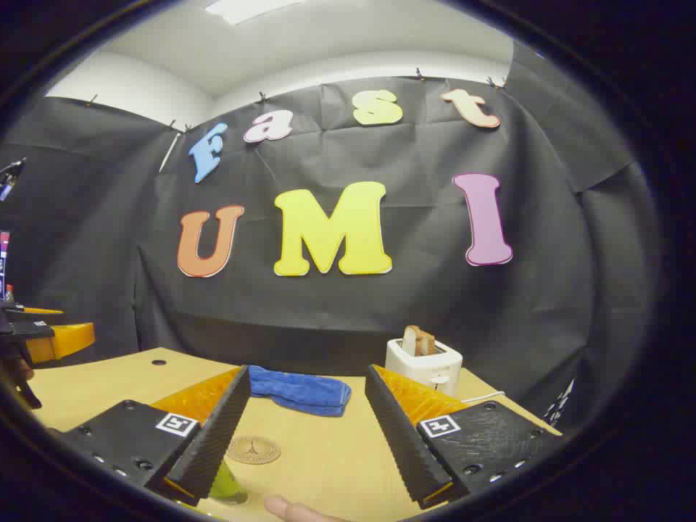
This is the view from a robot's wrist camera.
### between the surface at (x=209, y=135) and the surface at (x=112, y=251) which is further from camera
The surface at (x=209, y=135).

### Could you estimate how much farther the surface at (x=180, y=288) is from the camera than the surface at (x=256, y=381)? A rough figure will do.
23 centimeters.

### Check: the surface at (x=403, y=291) nearer than 28 centimeters to camera? (yes/no)
No.

